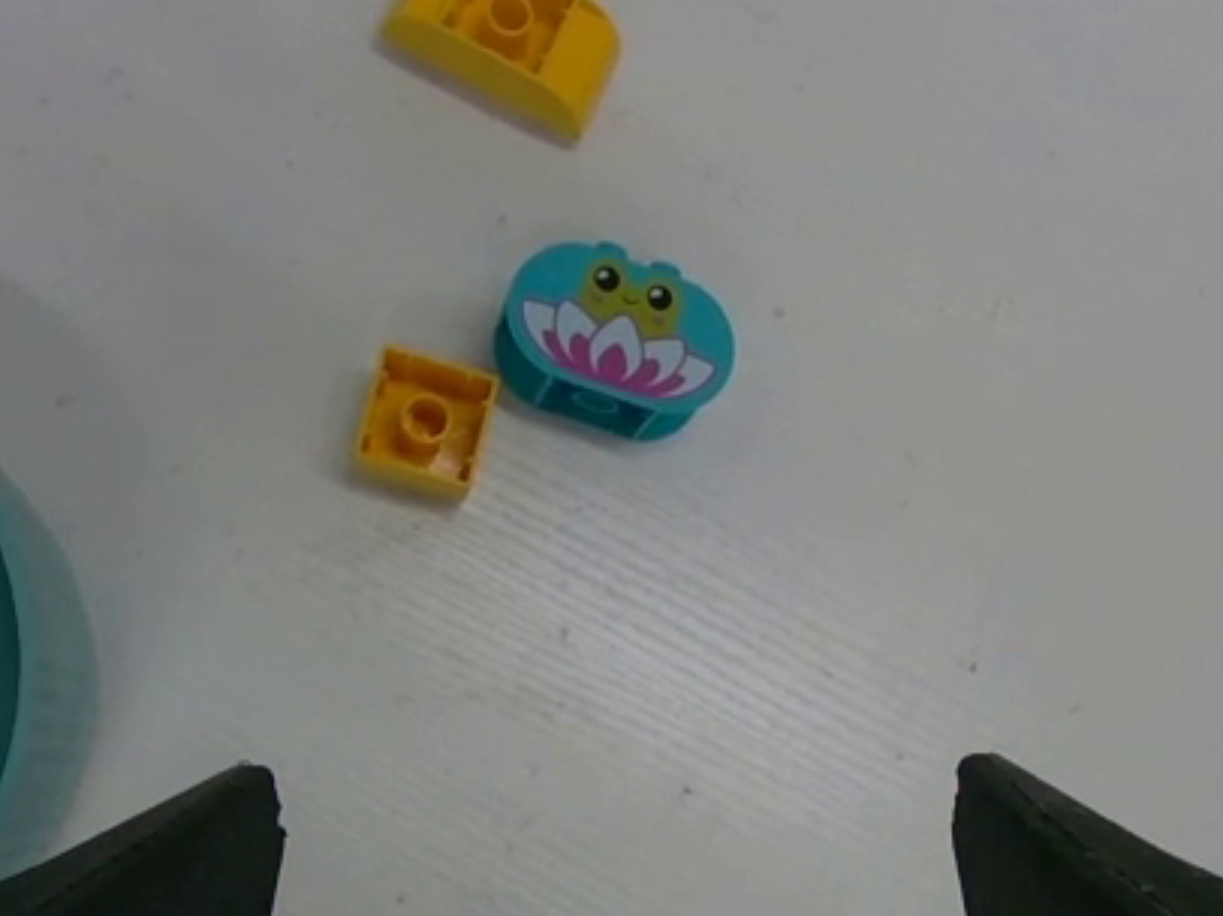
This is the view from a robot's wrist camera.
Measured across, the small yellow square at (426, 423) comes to 1.3 inches.
